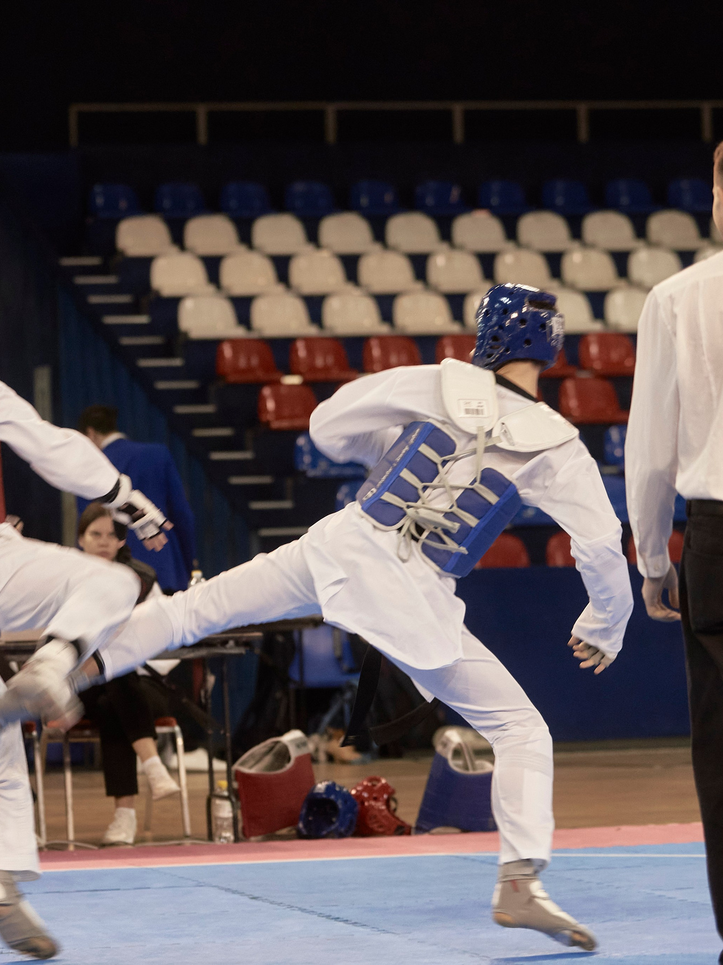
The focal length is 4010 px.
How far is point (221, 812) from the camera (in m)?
14.387
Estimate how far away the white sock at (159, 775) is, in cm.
1445.0
